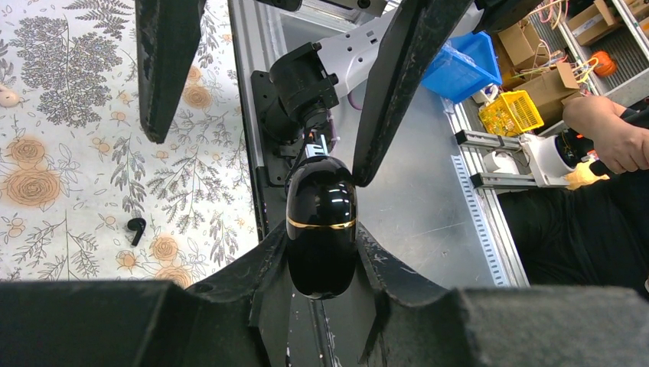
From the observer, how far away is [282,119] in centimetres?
46.7

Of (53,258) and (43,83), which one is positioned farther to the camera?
(43,83)

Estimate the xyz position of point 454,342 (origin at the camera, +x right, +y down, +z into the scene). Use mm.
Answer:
(13, 15, 32)

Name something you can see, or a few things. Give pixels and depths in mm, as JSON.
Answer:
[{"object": "glossy black charging case", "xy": [321, 230], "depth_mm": 96}]

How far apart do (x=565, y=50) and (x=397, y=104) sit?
4180 millimetres

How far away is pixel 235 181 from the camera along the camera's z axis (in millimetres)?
453

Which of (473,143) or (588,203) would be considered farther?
(588,203)

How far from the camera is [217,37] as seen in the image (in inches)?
20.91

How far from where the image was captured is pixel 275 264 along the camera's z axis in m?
0.093

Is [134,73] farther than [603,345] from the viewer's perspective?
Yes

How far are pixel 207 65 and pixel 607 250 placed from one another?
101.6 centimetres

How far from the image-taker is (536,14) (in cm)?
327.3

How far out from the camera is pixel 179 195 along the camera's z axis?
40.8 cm

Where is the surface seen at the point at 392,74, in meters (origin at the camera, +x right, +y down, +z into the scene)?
(0.021, -0.036, 0.106)

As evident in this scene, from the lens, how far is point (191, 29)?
0.114 meters

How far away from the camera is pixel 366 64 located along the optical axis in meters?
0.402

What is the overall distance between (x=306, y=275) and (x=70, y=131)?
1.362ft

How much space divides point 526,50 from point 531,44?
17.5cm
